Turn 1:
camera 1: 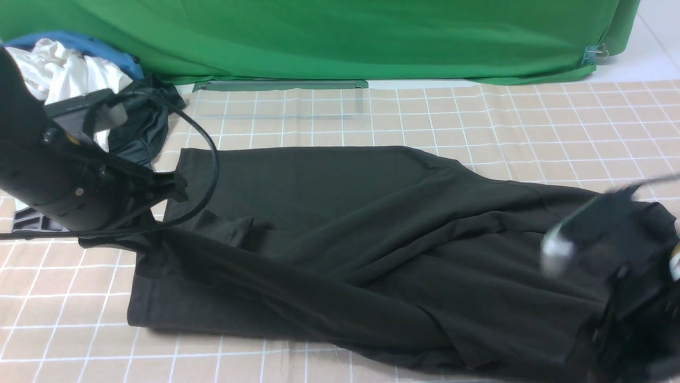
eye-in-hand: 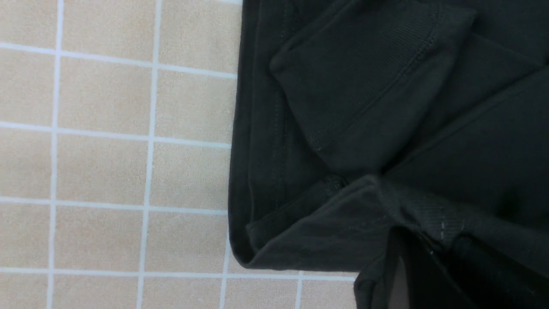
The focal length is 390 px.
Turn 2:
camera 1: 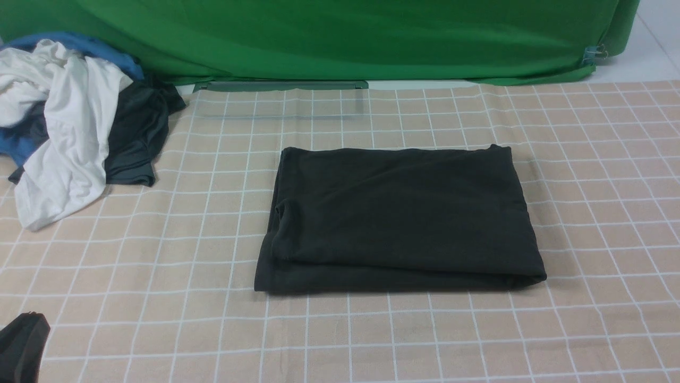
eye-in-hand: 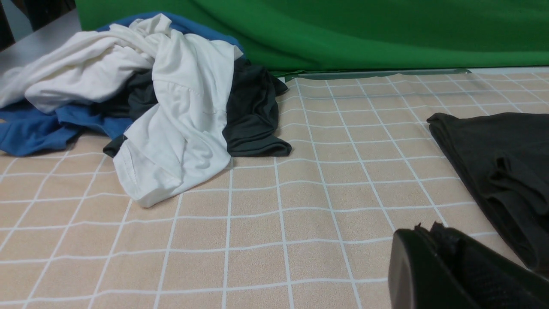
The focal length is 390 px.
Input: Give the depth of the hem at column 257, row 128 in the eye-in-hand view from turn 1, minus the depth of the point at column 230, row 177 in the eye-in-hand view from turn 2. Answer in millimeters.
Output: -185mm.
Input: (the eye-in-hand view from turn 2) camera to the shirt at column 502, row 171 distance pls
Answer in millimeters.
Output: 350mm.
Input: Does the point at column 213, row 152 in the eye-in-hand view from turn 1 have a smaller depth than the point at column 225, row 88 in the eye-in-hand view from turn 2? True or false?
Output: True.
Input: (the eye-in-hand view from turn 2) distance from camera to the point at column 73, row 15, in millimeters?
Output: 962mm.
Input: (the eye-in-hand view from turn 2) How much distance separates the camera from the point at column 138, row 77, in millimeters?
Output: 484mm.
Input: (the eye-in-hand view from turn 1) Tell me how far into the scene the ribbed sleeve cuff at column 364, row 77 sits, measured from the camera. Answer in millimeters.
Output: 216mm.
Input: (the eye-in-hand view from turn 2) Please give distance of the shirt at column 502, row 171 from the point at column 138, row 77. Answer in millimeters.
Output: 413mm.
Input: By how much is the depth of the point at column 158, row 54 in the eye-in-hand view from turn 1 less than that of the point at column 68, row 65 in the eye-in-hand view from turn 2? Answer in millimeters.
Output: 287mm.
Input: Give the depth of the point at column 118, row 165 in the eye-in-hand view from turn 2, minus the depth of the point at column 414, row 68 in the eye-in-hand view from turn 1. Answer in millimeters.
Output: 174mm.
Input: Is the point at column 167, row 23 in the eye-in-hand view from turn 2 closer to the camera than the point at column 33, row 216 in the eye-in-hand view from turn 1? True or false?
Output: False.
